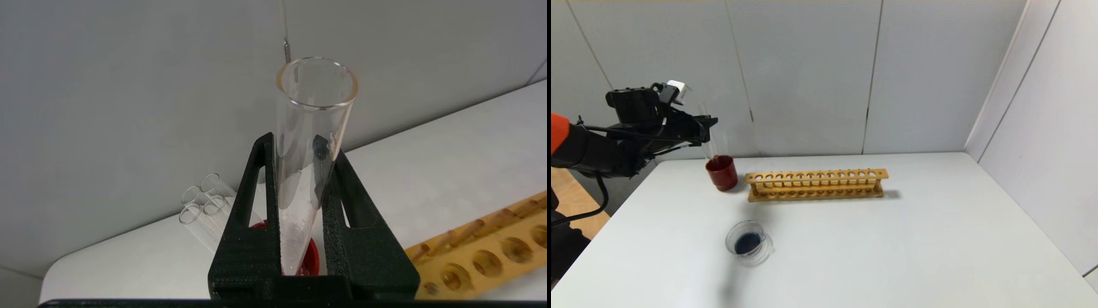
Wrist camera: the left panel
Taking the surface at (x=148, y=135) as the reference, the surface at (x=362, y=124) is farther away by 10.8 centimetres.
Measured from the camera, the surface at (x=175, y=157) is 32.2 centimetres away.
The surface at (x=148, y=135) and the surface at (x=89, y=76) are 8.0 centimetres apart.
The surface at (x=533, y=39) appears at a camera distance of 36.9 centimetres.
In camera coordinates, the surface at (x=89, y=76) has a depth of 22.4 centimetres.
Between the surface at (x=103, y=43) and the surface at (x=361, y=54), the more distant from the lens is the surface at (x=361, y=54).
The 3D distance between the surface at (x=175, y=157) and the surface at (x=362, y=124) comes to 25.7 centimetres.
